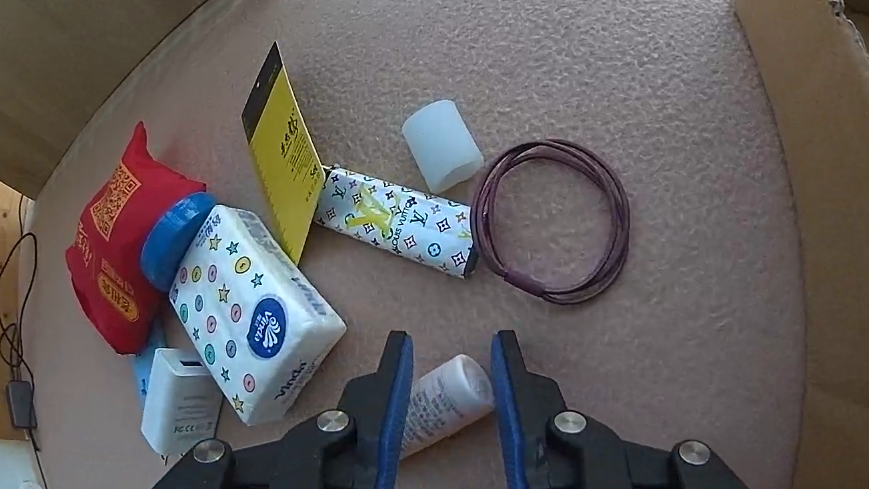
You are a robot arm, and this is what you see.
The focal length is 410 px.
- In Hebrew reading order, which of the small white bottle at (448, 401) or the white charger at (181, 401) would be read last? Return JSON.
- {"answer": "the white charger"}
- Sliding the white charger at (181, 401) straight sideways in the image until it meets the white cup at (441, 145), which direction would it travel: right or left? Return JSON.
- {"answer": "right"}
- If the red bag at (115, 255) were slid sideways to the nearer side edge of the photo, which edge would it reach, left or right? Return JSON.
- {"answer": "left"}
